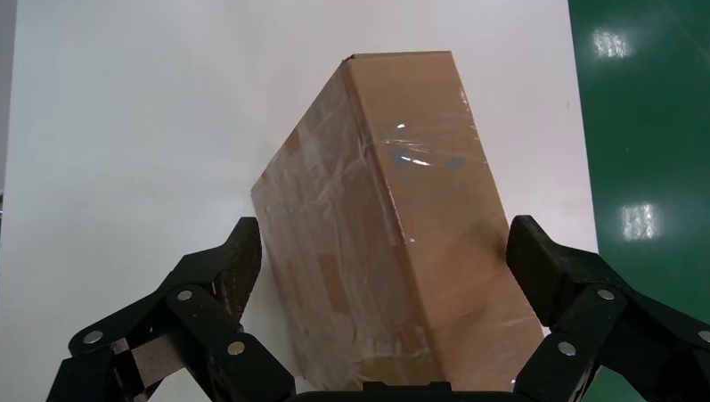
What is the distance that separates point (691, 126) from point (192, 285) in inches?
65.63

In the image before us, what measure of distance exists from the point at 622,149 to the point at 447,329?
4.541ft

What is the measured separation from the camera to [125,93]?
0.352 metres

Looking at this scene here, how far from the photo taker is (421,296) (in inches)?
5.10

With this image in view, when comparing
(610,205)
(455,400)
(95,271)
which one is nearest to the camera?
(455,400)

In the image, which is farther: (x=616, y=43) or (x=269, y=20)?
(x=616, y=43)

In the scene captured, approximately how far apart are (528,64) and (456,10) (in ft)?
0.322

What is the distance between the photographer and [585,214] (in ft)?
1.327

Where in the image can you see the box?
(400, 231)

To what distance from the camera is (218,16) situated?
37.7cm

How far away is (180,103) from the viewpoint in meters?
0.358

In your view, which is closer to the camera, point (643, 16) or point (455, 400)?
point (455, 400)

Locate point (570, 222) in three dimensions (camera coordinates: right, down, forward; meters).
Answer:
(0.226, 0.023, 0.401)

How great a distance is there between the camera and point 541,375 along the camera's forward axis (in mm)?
73

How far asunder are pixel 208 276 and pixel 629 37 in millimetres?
1611

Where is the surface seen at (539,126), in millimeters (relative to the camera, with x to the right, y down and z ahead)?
(197, -80, 412)

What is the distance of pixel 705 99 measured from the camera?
4.223ft

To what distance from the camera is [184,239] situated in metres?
0.339
